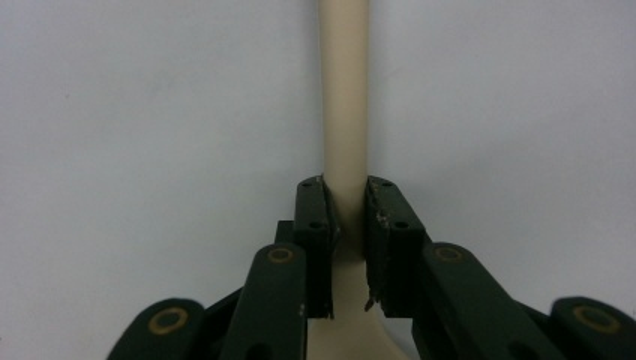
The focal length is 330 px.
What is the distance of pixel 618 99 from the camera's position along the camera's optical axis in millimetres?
118

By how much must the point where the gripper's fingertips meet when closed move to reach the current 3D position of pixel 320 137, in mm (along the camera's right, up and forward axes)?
(-9, 23, 7)

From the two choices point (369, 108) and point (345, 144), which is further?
point (369, 108)

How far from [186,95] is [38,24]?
0.057m

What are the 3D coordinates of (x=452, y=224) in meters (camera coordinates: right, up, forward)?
(0.051, -0.017, 0.124)

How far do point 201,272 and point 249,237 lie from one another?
2.2cm

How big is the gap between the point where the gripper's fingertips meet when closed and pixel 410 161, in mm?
29

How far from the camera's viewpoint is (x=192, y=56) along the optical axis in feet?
0.378

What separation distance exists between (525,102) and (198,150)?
0.119 meters

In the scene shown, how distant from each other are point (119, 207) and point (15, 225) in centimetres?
3.8

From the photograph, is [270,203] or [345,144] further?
[270,203]

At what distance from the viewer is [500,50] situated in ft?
0.379

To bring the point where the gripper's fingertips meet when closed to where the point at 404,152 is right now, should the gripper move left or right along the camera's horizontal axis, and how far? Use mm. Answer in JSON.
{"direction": "right", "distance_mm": 22}

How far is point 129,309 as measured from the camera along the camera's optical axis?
12.5 cm

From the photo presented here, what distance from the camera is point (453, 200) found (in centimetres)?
12.1

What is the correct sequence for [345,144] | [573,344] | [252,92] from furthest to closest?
[252,92], [345,144], [573,344]

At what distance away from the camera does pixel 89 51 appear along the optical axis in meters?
0.114

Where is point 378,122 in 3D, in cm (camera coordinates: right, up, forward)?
(2.2, 2.2, 12.1)

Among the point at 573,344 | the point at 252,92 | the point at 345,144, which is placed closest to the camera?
the point at 573,344

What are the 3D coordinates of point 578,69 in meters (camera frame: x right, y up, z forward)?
(0.094, 0.040, 0.117)

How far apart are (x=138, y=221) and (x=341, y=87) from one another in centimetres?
8.8

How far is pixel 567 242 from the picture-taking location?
0.120 m

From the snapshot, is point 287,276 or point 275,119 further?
point 275,119

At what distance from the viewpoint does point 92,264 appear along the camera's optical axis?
0.120m

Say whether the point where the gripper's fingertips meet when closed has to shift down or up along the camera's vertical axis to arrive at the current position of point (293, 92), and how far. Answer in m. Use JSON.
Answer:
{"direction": "up", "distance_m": 0.039}

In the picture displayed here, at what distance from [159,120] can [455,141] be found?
107mm

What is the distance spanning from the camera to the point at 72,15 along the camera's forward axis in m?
0.113
